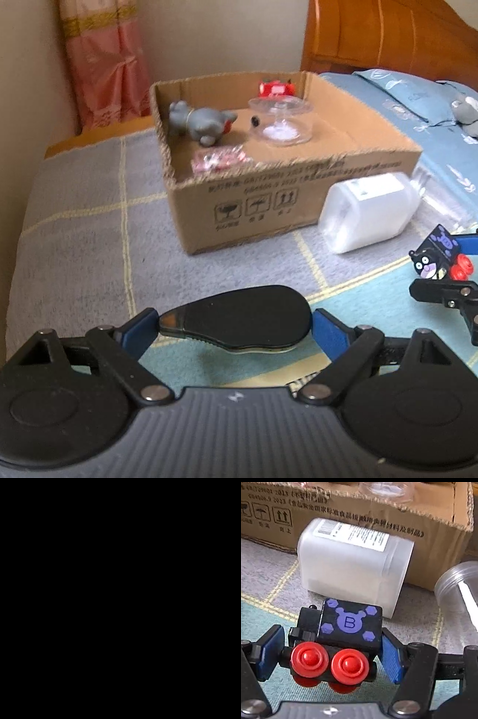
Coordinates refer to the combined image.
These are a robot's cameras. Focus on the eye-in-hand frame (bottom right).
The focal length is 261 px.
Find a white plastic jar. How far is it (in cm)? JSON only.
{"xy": [353, 562], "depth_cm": 18.5}
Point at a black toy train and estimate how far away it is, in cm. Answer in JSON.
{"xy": [339, 639], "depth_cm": 12.1}
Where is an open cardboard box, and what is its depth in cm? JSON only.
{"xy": [339, 513], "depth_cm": 21.0}
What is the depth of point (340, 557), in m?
0.188
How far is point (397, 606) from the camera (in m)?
0.223
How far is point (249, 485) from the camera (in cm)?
22.5
